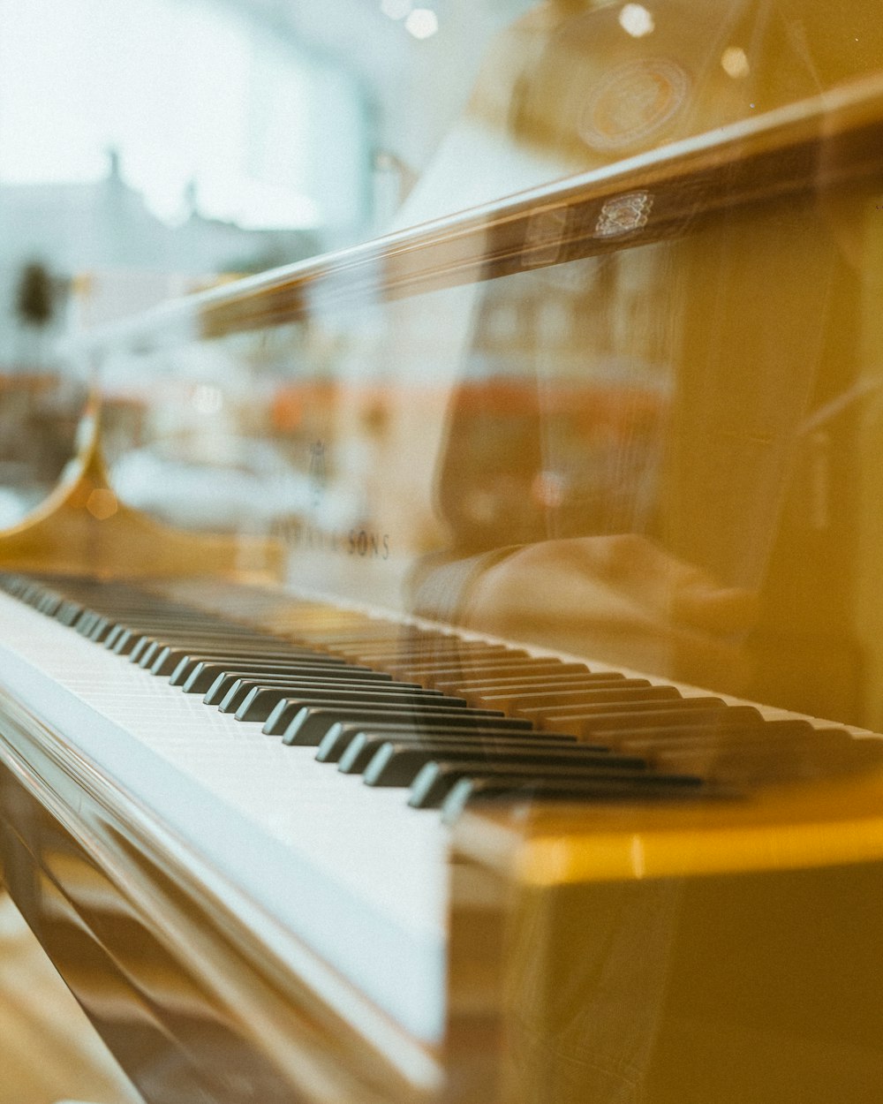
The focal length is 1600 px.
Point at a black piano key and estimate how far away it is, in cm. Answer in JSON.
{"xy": [546, 786], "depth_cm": 41.5}
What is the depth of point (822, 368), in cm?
52.6
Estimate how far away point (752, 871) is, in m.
0.39
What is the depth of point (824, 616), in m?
0.53
